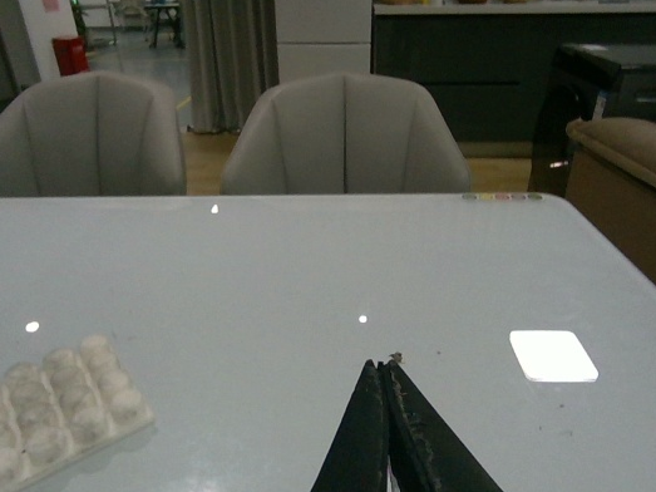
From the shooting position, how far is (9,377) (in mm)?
441

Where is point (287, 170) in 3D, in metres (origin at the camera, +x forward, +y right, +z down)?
(1.010, -0.081, -0.152)

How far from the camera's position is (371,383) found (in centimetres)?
9.0

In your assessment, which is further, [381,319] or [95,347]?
[381,319]

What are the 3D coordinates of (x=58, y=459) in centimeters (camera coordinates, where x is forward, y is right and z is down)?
(37.9, -21.0, 16.7)

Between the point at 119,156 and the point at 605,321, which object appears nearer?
the point at 605,321

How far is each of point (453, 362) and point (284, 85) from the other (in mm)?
697

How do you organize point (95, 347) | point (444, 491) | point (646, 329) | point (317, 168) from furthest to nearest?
point (317, 168) > point (646, 329) > point (95, 347) > point (444, 491)

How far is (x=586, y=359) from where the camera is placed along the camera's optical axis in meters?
0.509

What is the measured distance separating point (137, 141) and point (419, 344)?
75.4 cm

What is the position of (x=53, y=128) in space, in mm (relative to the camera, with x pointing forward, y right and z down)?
(1041, -578, -247)

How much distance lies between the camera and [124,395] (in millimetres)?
421

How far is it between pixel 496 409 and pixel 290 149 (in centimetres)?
68.8

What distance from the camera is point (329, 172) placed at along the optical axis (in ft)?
3.301

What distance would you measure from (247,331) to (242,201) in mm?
369

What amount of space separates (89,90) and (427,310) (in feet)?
2.802

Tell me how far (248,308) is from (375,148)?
1.681 feet

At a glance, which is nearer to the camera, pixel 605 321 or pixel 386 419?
pixel 386 419

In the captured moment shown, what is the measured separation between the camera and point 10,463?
14.12 inches

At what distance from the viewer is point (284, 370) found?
1.627 ft

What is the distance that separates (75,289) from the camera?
24.91 inches

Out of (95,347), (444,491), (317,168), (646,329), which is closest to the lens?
(444,491)

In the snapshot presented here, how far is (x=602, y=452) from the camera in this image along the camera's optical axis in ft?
1.338
